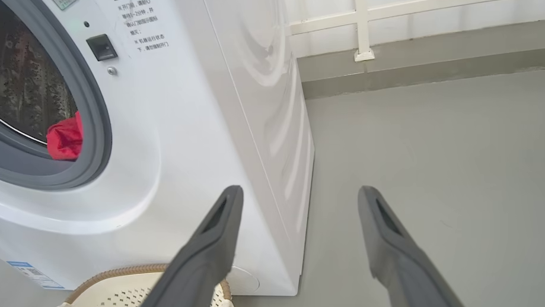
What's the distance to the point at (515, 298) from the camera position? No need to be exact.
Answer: 17 in
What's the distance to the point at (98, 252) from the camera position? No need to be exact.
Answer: 20 in
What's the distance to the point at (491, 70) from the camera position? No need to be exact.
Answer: 38 in
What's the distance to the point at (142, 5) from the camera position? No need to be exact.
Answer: 10 in
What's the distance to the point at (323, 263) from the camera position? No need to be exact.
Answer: 23 in
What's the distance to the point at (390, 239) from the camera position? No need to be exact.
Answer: 3 in
